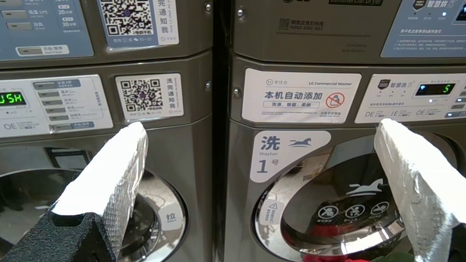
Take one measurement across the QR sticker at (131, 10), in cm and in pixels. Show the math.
Actual span: about 6.2 cm
Edge pixels: (103, 13), (150, 9)
Span in the image = sqrt((150 - 103)^2 + (13 - 9)^2) = 47 px
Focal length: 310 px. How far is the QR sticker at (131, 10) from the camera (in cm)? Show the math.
Distance from the camera = focal length * actual span / span in the image = 310 * 6.2 / 47 = 40.9 cm
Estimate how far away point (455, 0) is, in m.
0.429
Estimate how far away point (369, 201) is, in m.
0.796
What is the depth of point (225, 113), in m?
0.627
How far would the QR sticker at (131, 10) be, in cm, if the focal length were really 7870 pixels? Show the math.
Distance from the camera = focal length * actual span / span in the image = 7870 * 6.2 / 47 = 1038.2 cm
